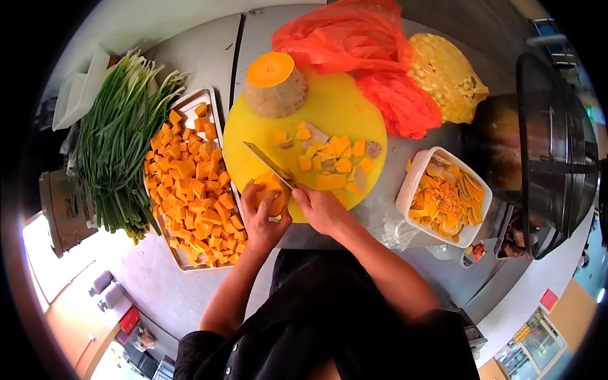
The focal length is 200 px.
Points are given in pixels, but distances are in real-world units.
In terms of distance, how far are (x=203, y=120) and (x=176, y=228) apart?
35.0 cm

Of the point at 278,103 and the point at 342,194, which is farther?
the point at 342,194

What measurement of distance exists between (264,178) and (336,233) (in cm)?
18.4

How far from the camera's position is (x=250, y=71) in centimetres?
30.9

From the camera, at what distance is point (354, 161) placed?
0.467 m

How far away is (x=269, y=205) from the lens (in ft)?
1.168

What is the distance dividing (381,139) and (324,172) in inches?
6.64

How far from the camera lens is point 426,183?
0.444 metres

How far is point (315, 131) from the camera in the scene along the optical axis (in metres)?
0.440

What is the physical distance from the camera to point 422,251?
1409 millimetres

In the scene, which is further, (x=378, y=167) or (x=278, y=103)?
(x=378, y=167)

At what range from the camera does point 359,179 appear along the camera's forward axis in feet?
1.579

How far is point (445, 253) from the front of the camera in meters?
0.919

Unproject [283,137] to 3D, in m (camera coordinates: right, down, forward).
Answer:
(-0.086, -0.156, 0.449)

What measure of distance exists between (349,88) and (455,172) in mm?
369

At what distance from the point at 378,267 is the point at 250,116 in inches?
16.97

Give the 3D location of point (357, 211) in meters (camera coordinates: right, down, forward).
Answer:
(0.112, 0.027, 0.561)

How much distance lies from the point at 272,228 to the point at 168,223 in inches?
18.45

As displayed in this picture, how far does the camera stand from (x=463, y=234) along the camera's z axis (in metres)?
0.522

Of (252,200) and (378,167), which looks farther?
(378,167)

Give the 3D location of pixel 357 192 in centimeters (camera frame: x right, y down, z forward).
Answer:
(9.9, -2.7, 49.4)
